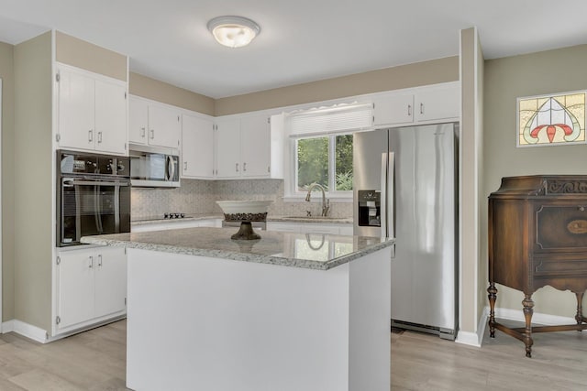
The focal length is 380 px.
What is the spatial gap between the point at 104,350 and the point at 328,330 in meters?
2.18

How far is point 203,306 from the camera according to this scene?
2.07 meters

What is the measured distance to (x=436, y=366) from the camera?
271 centimetres

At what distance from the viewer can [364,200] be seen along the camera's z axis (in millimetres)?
3641

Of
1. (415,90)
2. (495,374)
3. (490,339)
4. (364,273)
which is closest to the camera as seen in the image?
(364,273)

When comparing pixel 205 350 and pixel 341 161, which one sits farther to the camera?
pixel 341 161

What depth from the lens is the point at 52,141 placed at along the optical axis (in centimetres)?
314

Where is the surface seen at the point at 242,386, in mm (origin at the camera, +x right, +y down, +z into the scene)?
(-258, 973, 1951)

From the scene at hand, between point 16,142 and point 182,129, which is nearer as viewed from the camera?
point 16,142

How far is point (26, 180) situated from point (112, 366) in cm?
182

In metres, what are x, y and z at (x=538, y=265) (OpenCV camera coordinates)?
(1.85, 0.52, 2.89)

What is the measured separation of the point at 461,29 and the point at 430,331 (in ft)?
8.34

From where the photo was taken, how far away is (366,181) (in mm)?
3646

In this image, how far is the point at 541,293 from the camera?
3619 millimetres

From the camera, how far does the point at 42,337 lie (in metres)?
3.16

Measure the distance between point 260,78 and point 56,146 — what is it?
7.29 ft

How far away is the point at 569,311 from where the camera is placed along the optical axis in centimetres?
352

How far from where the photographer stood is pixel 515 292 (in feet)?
12.3

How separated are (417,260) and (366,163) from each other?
3.29 feet

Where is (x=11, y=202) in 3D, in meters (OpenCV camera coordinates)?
(-2.52, 0.07, 3.44)

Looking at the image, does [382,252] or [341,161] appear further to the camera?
[341,161]

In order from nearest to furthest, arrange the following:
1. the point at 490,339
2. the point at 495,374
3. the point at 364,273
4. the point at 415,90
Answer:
the point at 364,273 < the point at 495,374 < the point at 490,339 < the point at 415,90

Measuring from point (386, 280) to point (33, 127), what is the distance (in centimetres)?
315
